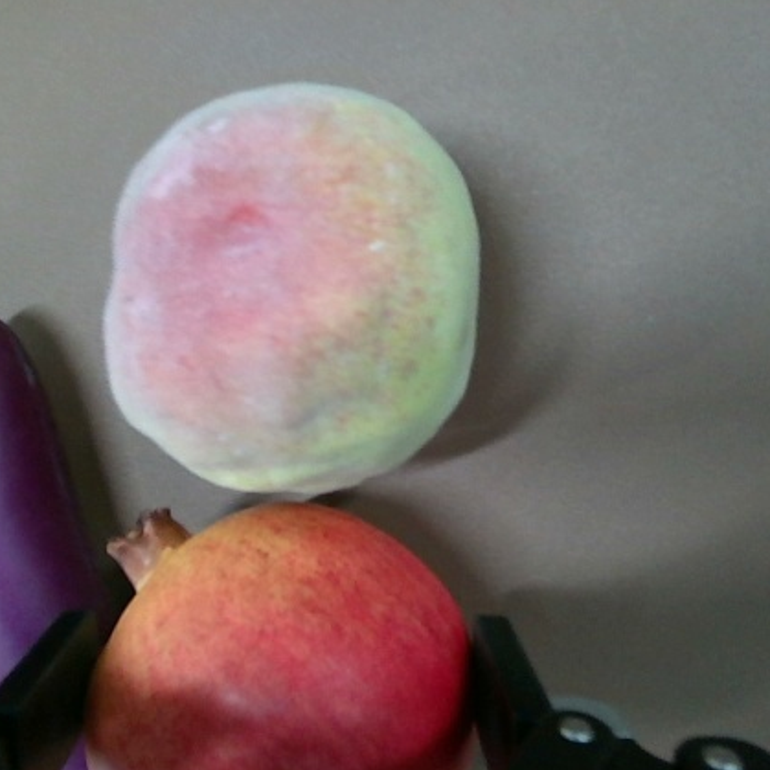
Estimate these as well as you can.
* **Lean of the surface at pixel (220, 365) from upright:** 85°
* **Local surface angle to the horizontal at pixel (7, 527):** 28°
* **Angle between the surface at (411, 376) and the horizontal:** 41°
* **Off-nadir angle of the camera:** 15°
